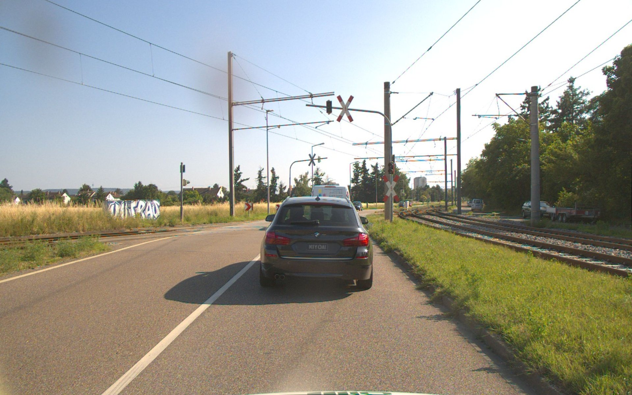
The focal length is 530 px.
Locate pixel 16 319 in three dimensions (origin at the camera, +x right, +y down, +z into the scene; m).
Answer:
(-3.68, 1.44, 6.42)

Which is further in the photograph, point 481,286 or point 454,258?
point 454,258

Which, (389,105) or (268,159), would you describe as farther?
(268,159)

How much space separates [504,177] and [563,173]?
21.5 m

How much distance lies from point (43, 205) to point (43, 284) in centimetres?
1600

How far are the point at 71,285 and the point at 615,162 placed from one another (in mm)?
31897

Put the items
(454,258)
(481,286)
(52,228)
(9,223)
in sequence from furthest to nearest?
1. (52,228)
2. (9,223)
3. (454,258)
4. (481,286)

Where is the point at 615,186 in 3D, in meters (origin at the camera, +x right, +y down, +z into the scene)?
(17.40, -0.45, 31.46)

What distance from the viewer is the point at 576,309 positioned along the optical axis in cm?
564

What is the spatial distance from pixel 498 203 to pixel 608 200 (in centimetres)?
3721

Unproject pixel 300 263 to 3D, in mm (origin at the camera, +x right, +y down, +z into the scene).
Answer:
(-310, 967, 7818)

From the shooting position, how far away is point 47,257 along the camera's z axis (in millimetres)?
11576

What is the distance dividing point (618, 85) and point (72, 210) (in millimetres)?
31606

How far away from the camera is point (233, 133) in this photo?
3558cm

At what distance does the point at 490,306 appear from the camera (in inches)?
253

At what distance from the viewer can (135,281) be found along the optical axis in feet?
29.9

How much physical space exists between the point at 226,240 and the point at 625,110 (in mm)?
24666

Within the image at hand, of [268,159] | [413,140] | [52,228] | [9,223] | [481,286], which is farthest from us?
[413,140]

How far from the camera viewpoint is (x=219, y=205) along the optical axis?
3812cm

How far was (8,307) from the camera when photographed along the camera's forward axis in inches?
277

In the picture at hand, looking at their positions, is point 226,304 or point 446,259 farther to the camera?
point 446,259

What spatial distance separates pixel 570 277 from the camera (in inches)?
292

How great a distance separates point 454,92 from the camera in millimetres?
55512
